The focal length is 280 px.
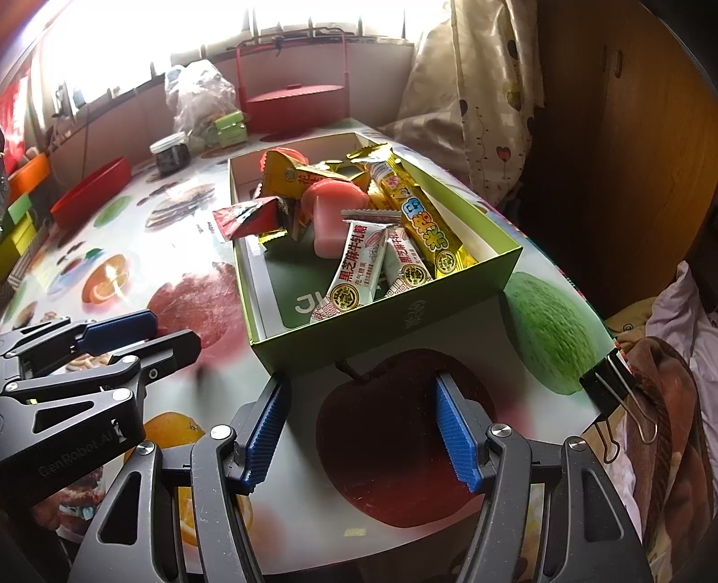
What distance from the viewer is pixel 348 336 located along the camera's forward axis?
4.76 inches

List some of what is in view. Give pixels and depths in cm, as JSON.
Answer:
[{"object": "table", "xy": [395, 359], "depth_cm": 13.5}, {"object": "green box", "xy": [404, 310], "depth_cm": 12.4}, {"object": "long yellow bar", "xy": [418, 220], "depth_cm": 16.4}]

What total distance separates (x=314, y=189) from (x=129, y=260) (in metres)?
0.204

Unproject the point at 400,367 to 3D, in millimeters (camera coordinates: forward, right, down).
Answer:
(132, 21, 30)

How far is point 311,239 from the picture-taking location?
179mm

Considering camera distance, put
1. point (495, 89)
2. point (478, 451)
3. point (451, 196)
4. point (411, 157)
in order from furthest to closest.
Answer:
1. point (495, 89)
2. point (411, 157)
3. point (451, 196)
4. point (478, 451)

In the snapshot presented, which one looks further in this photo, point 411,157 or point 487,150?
point 487,150

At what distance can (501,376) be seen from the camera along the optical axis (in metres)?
0.125

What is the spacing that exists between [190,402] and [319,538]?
9.3cm

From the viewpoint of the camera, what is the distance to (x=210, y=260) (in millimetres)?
191

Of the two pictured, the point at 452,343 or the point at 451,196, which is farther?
the point at 451,196

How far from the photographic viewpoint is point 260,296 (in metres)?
0.162

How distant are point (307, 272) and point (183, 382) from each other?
0.334ft

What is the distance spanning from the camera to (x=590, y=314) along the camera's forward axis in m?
0.146

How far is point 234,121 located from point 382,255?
1.400 ft

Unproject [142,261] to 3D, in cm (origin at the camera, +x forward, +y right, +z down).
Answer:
(19.8, -20.1, -4.1)

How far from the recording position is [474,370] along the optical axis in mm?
129

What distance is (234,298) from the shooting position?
0.165 metres
